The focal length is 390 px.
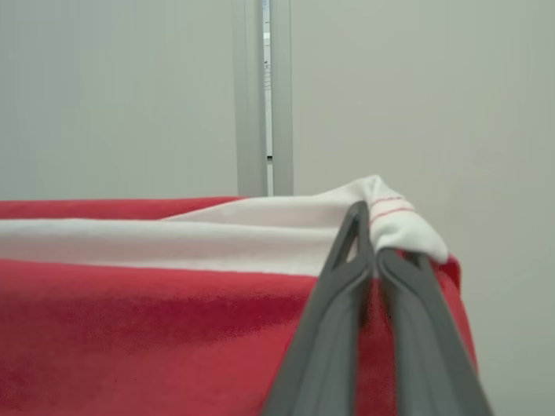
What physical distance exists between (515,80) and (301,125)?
26.5 cm

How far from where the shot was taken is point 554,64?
36.4 cm

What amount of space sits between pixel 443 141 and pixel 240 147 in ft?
0.864

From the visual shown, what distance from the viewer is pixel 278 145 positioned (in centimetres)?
51.2

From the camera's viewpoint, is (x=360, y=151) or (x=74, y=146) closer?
(x=360, y=151)

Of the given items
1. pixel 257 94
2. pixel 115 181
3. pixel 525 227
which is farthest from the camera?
pixel 115 181

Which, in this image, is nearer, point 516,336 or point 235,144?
point 516,336

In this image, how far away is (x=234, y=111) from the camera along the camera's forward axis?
1.726ft

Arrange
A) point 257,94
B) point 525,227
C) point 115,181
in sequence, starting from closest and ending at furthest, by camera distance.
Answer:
point 525,227
point 257,94
point 115,181

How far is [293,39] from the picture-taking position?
1.572 ft

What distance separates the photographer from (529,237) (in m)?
0.412

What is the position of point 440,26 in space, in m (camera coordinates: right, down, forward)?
(0.188, -0.212, 0.411)

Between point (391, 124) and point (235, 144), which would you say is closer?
point (391, 124)

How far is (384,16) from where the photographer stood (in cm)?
43.4

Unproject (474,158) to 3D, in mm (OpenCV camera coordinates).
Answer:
(234, -57, 425)

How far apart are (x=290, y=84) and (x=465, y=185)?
25.3 cm

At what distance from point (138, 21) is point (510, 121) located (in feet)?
1.664

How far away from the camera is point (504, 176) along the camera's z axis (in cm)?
41.5

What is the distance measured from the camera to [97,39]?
0.588 m

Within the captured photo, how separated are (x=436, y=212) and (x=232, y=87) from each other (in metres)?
0.308

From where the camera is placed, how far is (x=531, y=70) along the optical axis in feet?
1.240

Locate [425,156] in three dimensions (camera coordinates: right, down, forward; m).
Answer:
(0.180, -0.062, 0.447)

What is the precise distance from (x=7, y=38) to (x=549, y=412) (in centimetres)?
91.5
